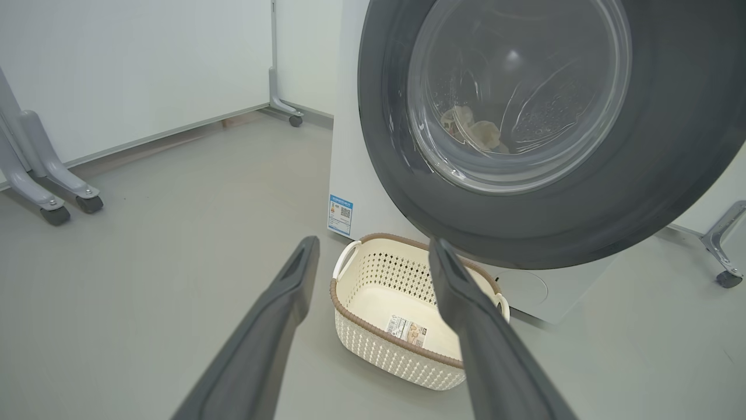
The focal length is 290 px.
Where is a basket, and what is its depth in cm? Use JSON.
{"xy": [418, 334], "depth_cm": 58.8}
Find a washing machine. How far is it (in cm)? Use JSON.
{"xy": [539, 115], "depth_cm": 47.9}
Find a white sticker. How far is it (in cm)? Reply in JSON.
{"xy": [340, 206], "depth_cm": 72.5}
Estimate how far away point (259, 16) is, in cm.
123.7
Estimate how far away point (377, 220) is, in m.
0.693
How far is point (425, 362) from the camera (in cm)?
42.8
